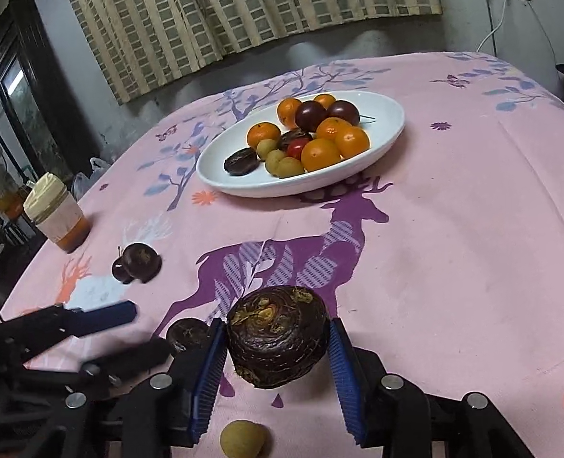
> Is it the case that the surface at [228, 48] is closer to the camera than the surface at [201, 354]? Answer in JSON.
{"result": false}
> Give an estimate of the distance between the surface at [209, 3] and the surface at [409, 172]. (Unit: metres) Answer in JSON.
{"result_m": 0.973}
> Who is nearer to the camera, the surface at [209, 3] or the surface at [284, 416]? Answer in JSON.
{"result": "surface at [284, 416]"}
